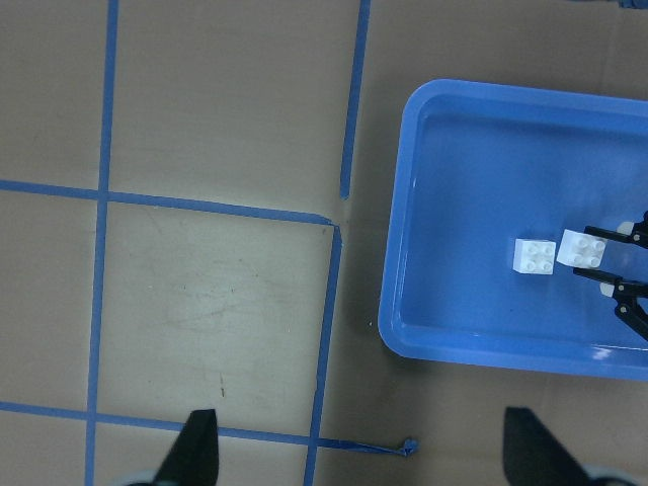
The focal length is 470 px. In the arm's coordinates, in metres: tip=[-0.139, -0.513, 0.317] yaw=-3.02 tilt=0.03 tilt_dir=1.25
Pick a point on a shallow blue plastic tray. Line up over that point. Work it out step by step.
Shallow blue plastic tray: pixel (502, 164)
Where the gripper would land: (342, 260)
Gap right in the image: about 0.160 m
Gap up in the image: about 0.096 m
Image right, in the arm's axes = (cos(yaw), sin(yaw)) = (cos(-3.02), sin(-3.02)) = (-0.993, -0.121)
Image up, in the arm's axes = (-sin(yaw), cos(yaw)) = (0.121, -0.993)
Move = gap right * image right + gap up * image up = 0.160 * (-0.993, -0.121) + 0.096 * (0.121, -0.993) = (-0.147, -0.115) m
Goal = tip + move = (-0.139, -0.513) + (-0.147, -0.115) = (-0.286, -0.628) m
Distance to move = sqrt((-0.147)^2 + (-0.115)^2) = 0.187 m
Lined up to begin with (within 0.02 m)? 0.187 >= 0.02, so no
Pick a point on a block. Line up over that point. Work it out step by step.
Block: pixel (534, 253)
Where the gripper would land: (342, 260)
Gap right in the image: about 0.187 m
Gap up in the image: about 0.009 m
Image right, in the arm's axes = (cos(yaw), sin(yaw)) = (cos(-3.02), sin(-3.02)) = (-0.993, -0.121)
Image up, in the arm's axes = (-sin(yaw), cos(yaw)) = (0.121, -0.993)
Move = gap right * image right + gap up * image up = 0.187 * (-0.993, -0.121) + 0.009 * (0.121, -0.993) = (-0.185, -0.032) m
Goal = tip + move = (-0.139, -0.513) + (-0.185, -0.032) = (-0.324, -0.545) m
Distance to move = sqrt((-0.185)^2 + (-0.032)^2) = 0.188 m
Lined up to begin with (within 0.02 m)? 0.188 >= 0.02, so no
